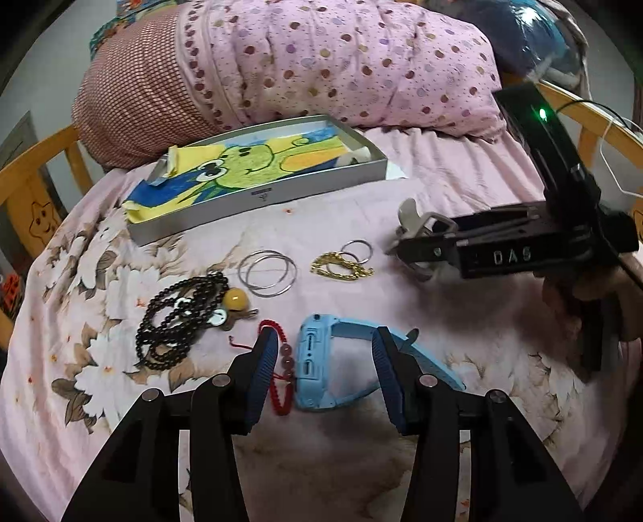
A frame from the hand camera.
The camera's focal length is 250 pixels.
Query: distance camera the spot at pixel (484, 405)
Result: roughly 59 mm
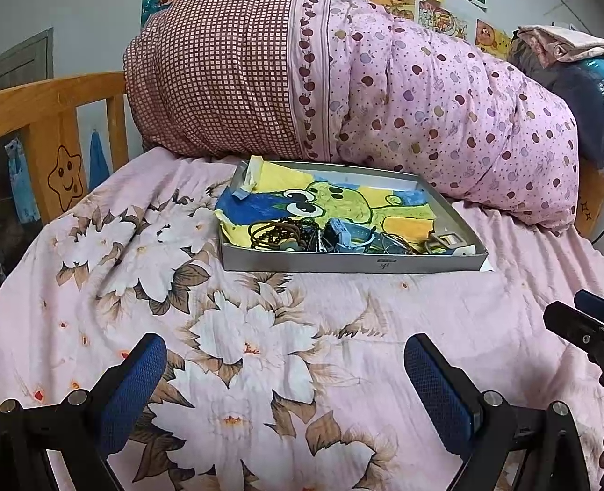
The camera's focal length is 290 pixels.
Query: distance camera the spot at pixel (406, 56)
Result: roughly 398 mm
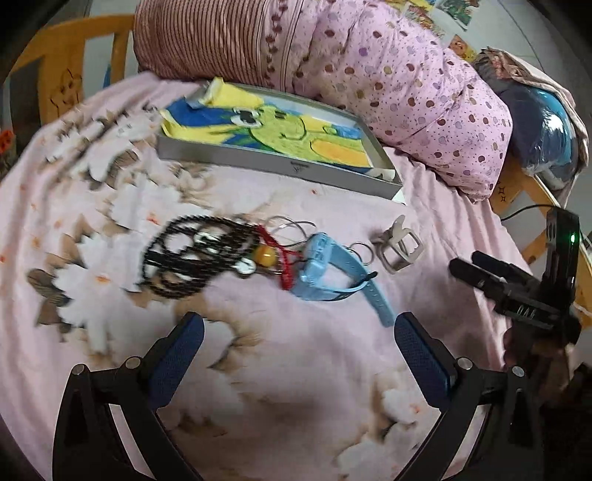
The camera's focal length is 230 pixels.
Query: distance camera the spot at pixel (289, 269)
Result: roughly 171 mm
